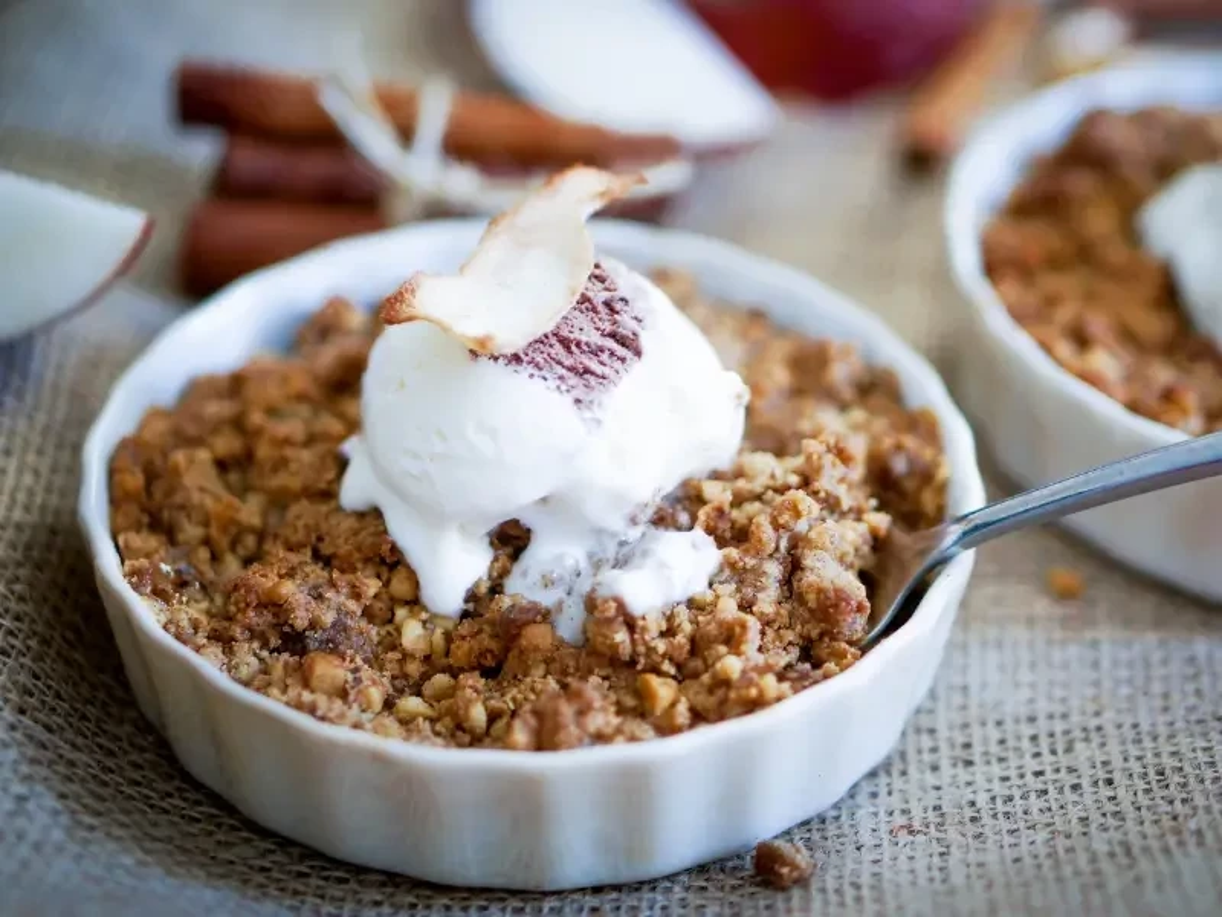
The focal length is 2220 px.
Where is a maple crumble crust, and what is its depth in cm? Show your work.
Location: (501, 657)
Endpoints: (122, 560), (941, 517)
Size in pixels = √((941 - 122)² + (560 - 517)²) = 820 px
Actual size ≈ 10.8 cm
Distance from the camera = focal length · actual size / size in pixels = 2220 · 10.8 / 820 = 29.2 cm
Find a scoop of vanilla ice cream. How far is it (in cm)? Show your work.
Location: (543, 421)
Endpoints: (524, 205), (570, 641)
Size in pixels = √((570 - 524)² + (641 - 205)²) = 438 px
Actual size ≈ 5.7 cm
Distance from the camera = focal length · actual size / size in pixels = 2220 · 5.7 / 438 = 28.9 cm
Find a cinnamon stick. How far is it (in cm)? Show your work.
Location: (400, 103)
Endpoints: (176, 93), (675, 153)
Size in pixels = √((675 - 176)² + (153 - 93)²) = 503 px
Actual size ≈ 9.0 cm
Distance from the camera = focal length · actual size / size in pixels = 2220 · 9.0 / 503 = 39.7 cm
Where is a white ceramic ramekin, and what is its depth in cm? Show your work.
Location: (514, 789)
Endpoints: (92, 550), (911, 709)
Size in pixels = √((911 - 92)² + (709 - 550)²) = 834 px
Actual size ≈ 10.5 cm
Distance from the camera = focal length · actual size / size in pixels = 2220 · 10.5 / 834 = 27.9 cm
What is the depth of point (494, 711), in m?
0.275
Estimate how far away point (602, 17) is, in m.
0.450
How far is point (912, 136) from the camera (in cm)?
42.9
